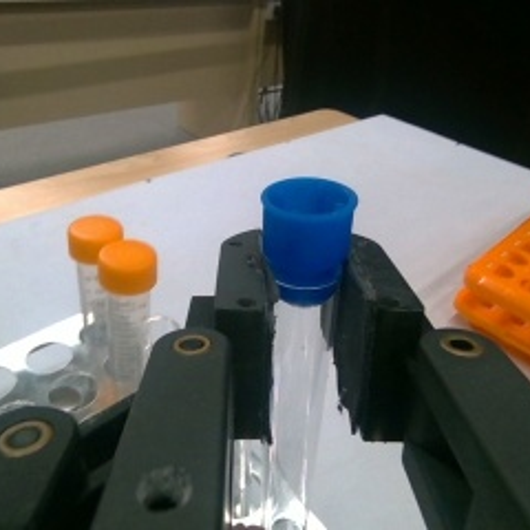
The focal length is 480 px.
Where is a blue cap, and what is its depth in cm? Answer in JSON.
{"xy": [310, 204], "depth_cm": 9.8}
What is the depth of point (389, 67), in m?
1.40
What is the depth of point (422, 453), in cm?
7.6
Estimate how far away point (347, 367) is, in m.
0.09
